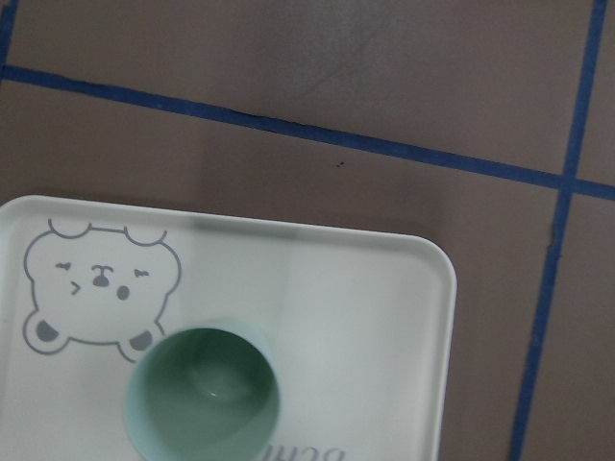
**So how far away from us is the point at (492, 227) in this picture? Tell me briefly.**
30.9 cm from the camera.

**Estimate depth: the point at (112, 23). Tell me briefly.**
Somewhere near 30.2 cm.

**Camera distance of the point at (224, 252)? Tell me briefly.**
30.0 cm or so.

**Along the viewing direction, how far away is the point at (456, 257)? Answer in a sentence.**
The depth is 30.7 cm.

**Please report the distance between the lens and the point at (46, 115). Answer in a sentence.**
The point at (46, 115) sits about 29.8 cm away.

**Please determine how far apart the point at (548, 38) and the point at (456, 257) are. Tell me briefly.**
Just about 16.9 cm.

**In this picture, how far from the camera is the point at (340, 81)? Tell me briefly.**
Looks like 30.7 cm.

